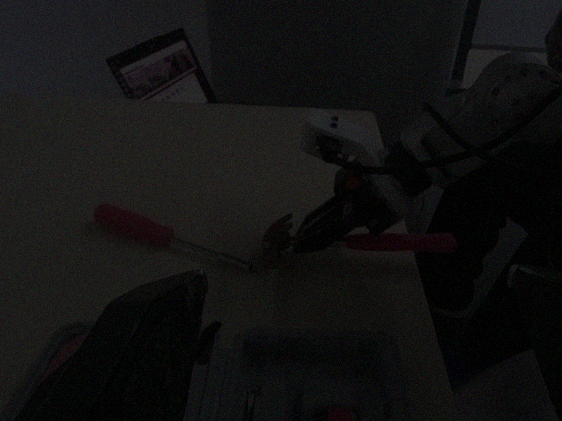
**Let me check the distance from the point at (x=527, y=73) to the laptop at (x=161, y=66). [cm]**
~87.8 cm

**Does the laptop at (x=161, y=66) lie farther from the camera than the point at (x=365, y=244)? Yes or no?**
yes

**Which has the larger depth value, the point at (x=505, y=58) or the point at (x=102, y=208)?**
the point at (x=102, y=208)

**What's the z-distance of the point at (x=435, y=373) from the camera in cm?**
~31.1 cm

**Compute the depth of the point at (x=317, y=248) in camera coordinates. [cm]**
~40.5 cm

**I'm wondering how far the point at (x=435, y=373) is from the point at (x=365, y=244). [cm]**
~13.6 cm

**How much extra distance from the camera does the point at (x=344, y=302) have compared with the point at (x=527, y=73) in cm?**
~8.3 cm

